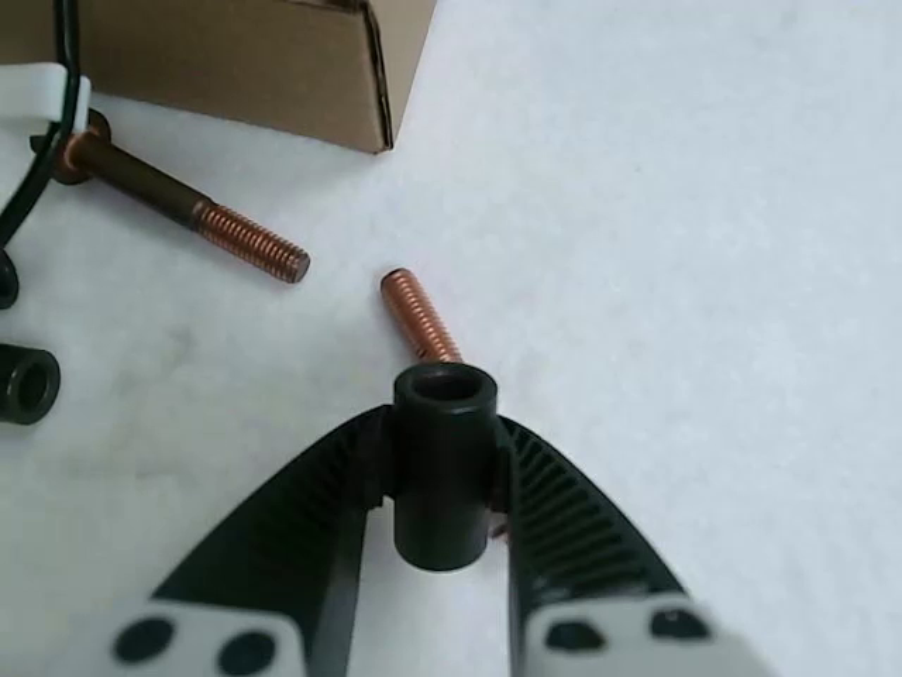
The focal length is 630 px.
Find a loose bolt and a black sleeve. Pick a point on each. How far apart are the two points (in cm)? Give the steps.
Loose bolt: pixel (420, 313), depth ≈ 15.5 cm
Black sleeve: pixel (446, 516), depth ≈ 12.4 cm
Offset in the image plane ≈ 4.1 cm
Depth offset = 15.5 − 12.4 = 3.1 cm
Total distance = √(offset in the image plane² + depth offset²) = √(4.1² + 3.1²) = 5.1 cm
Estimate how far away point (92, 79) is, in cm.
17.0
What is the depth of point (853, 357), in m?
0.163
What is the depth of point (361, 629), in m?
0.144
